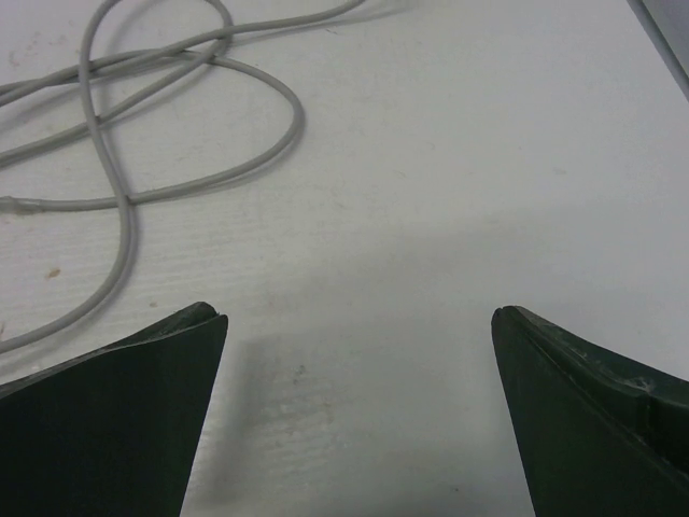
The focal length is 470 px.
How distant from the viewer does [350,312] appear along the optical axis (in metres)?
0.183

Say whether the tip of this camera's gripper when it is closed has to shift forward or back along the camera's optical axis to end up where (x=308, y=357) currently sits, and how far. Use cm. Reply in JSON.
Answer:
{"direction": "forward", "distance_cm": 2.7}

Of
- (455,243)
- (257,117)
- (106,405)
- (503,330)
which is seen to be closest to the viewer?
(106,405)

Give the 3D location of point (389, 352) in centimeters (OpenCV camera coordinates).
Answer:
(1.7, 3.6, 17.7)

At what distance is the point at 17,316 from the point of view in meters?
0.181

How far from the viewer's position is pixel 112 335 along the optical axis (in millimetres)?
178

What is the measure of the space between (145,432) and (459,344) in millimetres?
117

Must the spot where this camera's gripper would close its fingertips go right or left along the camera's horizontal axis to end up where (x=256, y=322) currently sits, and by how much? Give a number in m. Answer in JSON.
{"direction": "left", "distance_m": 0.038}

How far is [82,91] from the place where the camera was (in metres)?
0.216

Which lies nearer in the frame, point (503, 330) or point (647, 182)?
point (503, 330)

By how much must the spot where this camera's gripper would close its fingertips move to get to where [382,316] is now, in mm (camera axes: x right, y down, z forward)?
(11, 5, 34)

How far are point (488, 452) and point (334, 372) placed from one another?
6.2 centimetres

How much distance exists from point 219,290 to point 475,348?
0.336 feet

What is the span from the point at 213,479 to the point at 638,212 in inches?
8.17

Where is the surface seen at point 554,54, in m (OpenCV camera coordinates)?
(0.115, -0.111, 0.247)

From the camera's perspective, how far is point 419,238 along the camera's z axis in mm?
198

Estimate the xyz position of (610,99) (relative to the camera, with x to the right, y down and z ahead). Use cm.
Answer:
(13.8, -8.2, 23.4)

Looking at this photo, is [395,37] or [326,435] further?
[395,37]

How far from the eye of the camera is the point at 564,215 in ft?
0.670

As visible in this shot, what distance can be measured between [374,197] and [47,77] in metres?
0.158

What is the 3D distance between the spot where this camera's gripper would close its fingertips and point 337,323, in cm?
3.4

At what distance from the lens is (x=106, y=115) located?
217 millimetres

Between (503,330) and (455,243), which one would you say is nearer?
(503,330)

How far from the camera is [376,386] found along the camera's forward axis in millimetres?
172

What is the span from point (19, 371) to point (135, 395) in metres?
0.107

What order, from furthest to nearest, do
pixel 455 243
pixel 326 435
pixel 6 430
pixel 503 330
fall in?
pixel 455 243 > pixel 326 435 > pixel 503 330 > pixel 6 430

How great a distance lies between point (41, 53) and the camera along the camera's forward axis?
0.238m
